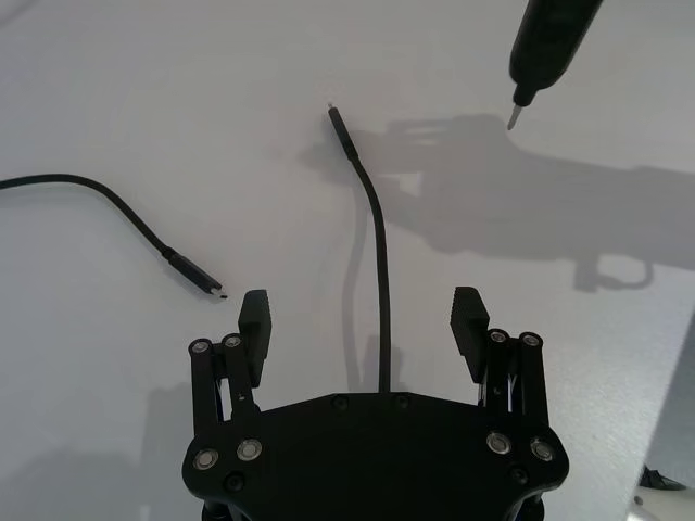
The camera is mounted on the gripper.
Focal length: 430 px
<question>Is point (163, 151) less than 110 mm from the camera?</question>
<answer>No.</answer>
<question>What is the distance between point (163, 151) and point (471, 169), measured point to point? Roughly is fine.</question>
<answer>Around 193 mm, point to point.</answer>
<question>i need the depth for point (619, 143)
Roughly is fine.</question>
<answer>I'd estimate 305 mm.</answer>
